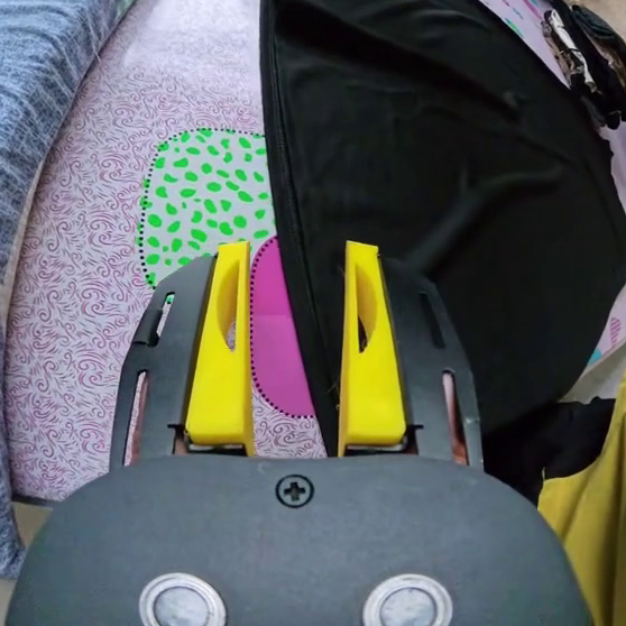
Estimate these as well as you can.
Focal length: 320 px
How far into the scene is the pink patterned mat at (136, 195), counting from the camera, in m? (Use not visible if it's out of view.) 0.183 m
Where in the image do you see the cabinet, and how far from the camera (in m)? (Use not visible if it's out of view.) not visible
